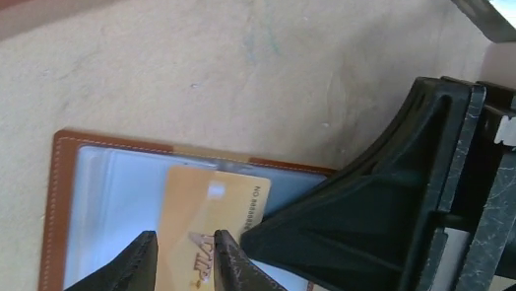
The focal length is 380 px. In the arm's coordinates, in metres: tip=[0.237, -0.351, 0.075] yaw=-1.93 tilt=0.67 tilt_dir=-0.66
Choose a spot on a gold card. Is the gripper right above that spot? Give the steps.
Gold card: pixel (206, 200)
Where the gripper would land: (166, 204)
Gap right in the picture: about 0.021 m
Gap up in the picture: about 0.001 m
Picture right, in the arm's axes = (cos(yaw), sin(yaw)) = (cos(-1.93), sin(-1.93)) = (-0.352, -0.936)
Picture up, in the arm's axes = (-sin(yaw), cos(yaw)) = (0.936, -0.352)
Move = gap right * picture right + gap up * picture up = 0.021 * (-0.352, -0.936) + 0.001 * (0.936, -0.352) = (-0.006, -0.020) m
New position = tip + move = (0.237, -0.351) + (-0.006, -0.020) = (0.231, -0.371) m
Length of the move = sqrt((-0.006)^2 + (-0.020)^2) = 0.021 m
Lined up (within 0.02 m)? 0.021 >= 0.02, so no
